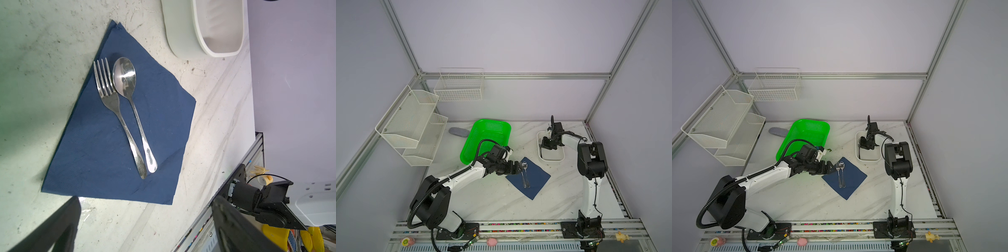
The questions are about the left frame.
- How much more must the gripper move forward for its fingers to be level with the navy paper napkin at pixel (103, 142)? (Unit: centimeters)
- 9.0 cm or so.
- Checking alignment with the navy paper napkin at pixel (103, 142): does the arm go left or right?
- Easy: left.
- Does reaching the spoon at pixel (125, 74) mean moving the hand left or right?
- Going by the photo, left.
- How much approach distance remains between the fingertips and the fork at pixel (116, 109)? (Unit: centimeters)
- 11.4 cm ahead.
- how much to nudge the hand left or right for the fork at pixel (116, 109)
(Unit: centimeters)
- For the fork at pixel (116, 109): 3.9 cm to the left.
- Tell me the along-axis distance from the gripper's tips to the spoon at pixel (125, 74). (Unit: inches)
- Around 5.1 in to go.
